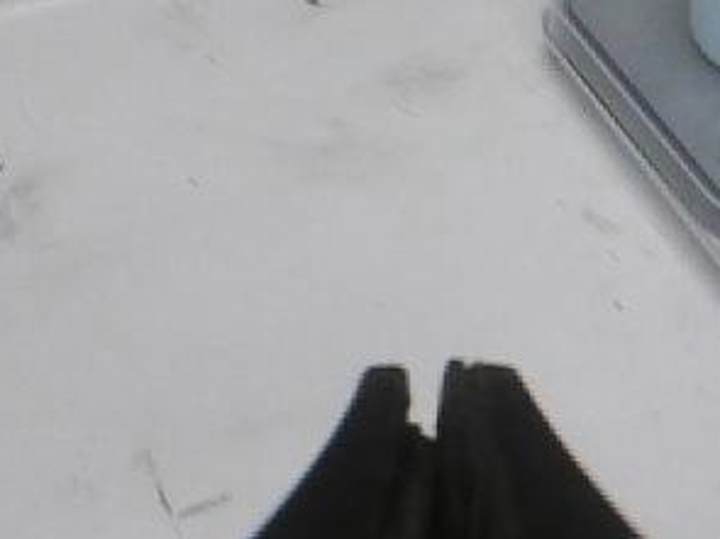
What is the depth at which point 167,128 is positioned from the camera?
1.647 feet

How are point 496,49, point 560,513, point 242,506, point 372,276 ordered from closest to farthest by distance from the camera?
point 560,513, point 242,506, point 372,276, point 496,49

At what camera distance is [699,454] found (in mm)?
392

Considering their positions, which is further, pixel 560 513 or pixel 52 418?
pixel 52 418

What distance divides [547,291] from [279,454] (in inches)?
4.50

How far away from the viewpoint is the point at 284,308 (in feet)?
1.447

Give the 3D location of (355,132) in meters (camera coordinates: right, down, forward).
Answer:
(-0.002, -0.057, 0.496)

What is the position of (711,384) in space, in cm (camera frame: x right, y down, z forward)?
(12.1, 4.0, 40.9)

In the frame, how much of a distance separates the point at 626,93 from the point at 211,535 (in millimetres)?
219

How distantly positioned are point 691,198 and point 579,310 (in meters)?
0.057

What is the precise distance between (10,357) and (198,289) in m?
0.068

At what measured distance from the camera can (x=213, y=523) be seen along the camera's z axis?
39.0 cm

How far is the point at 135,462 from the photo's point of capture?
1.330ft

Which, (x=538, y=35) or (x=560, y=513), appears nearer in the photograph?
(x=560, y=513)

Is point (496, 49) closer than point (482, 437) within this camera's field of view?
No

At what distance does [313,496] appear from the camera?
0.315 ft

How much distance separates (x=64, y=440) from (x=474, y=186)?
0.179 m

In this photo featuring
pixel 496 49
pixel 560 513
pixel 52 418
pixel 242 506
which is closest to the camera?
pixel 560 513

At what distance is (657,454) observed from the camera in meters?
0.393

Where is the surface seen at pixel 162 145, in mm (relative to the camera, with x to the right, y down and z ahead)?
(-81, -51, 496)

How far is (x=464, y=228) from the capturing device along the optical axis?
460 millimetres

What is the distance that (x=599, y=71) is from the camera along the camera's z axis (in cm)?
46.0

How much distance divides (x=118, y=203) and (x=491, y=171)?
148mm
